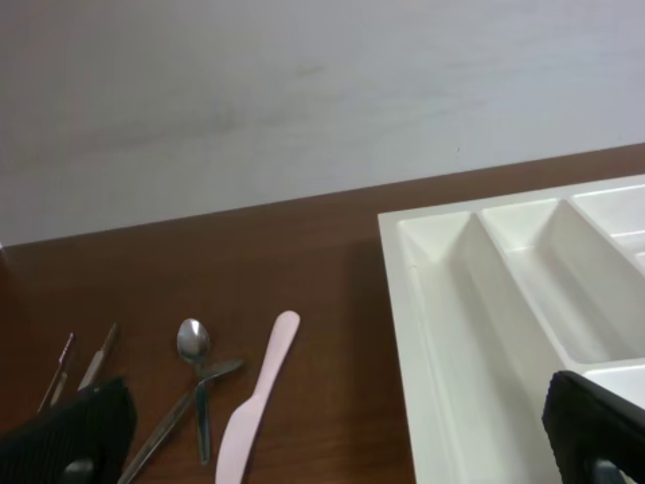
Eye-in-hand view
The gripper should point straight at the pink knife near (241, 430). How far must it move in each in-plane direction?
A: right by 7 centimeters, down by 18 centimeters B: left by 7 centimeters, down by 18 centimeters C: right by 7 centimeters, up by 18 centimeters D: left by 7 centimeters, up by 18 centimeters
B

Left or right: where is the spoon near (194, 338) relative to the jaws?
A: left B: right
A

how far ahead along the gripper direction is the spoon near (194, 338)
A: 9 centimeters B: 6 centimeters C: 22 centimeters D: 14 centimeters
C

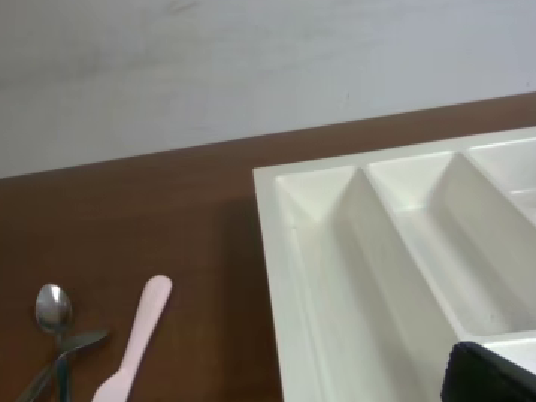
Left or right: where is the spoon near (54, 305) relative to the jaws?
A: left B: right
A

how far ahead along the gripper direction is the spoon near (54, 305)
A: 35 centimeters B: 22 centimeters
B

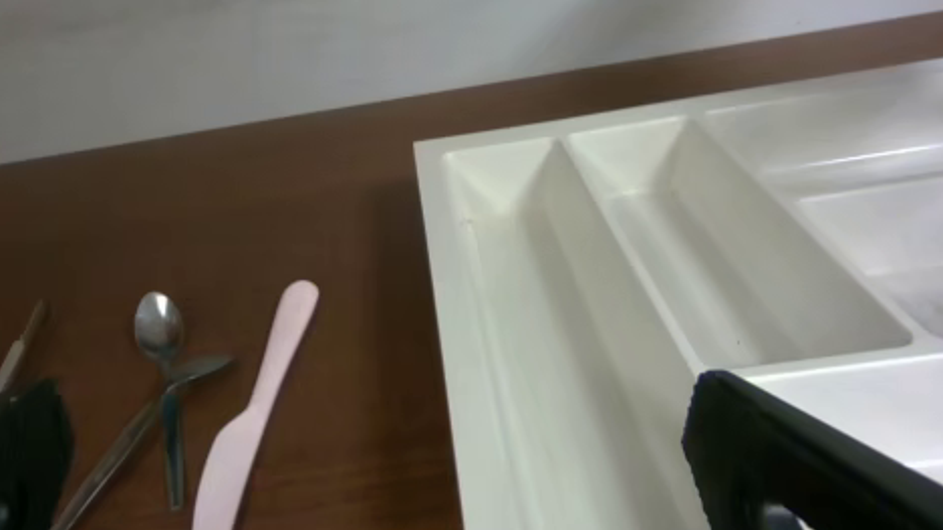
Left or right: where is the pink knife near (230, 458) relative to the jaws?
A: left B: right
A

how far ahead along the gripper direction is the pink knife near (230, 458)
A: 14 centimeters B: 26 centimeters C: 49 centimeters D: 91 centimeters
A

